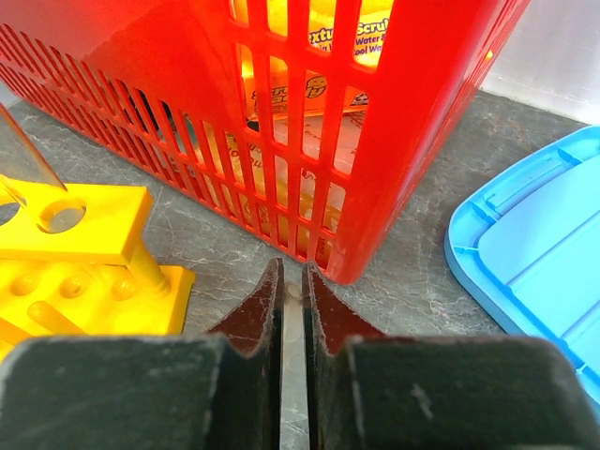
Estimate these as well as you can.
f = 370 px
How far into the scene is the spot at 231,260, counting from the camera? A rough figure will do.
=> around 26 cm
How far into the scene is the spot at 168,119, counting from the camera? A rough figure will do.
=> around 21 cm
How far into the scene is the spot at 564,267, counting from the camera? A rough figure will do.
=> around 25 cm
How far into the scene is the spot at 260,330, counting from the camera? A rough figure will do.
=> around 8 cm
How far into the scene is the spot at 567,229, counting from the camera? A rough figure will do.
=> around 27 cm
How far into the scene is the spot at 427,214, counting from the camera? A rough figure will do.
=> around 29 cm
